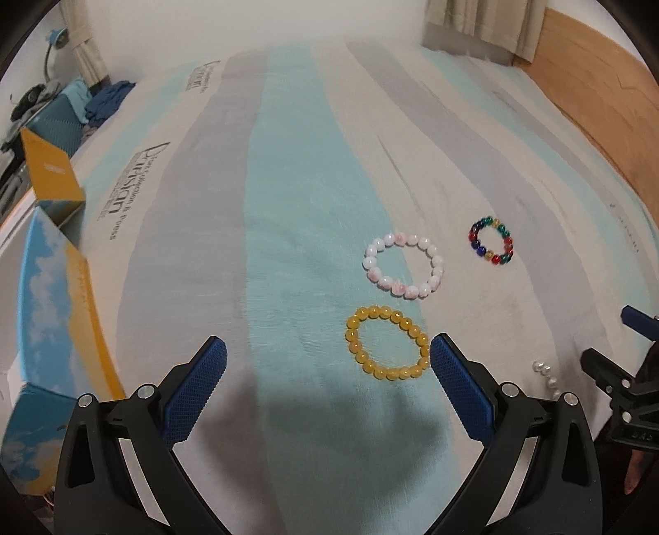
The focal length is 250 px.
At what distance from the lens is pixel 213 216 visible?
26.2 cm

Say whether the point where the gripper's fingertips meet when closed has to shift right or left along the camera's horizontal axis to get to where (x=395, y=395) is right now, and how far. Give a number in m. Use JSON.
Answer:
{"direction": "right", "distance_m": 0.051}

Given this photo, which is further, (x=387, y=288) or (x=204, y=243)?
(x=204, y=243)

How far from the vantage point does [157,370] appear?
17.2 centimetres

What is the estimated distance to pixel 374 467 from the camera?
5.60 inches

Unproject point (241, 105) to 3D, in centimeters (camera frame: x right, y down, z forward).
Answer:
(-18.9, -36.4, 44.8)

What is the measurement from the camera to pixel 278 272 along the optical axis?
0.223 metres

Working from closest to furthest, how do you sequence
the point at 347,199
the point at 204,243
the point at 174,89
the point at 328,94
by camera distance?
the point at 204,243 → the point at 347,199 → the point at 328,94 → the point at 174,89

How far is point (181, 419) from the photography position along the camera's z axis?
6.4 centimetres

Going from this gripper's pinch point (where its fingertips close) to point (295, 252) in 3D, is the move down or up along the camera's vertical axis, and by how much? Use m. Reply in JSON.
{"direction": "up", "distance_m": 0.052}

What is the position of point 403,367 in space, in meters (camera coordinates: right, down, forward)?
(0.059, 0.075, 0.181)

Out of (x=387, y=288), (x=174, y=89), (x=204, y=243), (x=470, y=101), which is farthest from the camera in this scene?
(x=174, y=89)

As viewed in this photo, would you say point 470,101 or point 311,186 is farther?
point 470,101

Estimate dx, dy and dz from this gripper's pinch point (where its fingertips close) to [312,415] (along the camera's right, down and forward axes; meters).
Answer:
(-0.011, 0.071, 0.034)

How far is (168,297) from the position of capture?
8.18 inches

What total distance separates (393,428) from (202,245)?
0.244 meters

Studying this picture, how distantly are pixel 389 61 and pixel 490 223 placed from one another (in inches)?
29.33

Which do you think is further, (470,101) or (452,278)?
(470,101)

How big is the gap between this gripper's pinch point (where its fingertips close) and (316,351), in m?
0.065

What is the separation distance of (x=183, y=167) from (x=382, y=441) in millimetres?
427

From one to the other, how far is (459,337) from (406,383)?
0.061 m

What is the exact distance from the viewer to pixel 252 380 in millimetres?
175

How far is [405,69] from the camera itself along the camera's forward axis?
591 millimetres

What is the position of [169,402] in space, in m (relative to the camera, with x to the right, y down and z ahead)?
(-0.050, 0.042, 0.061)

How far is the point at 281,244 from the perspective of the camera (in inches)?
9.39

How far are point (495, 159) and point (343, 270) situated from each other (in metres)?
0.355

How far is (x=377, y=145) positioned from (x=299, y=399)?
0.340 metres
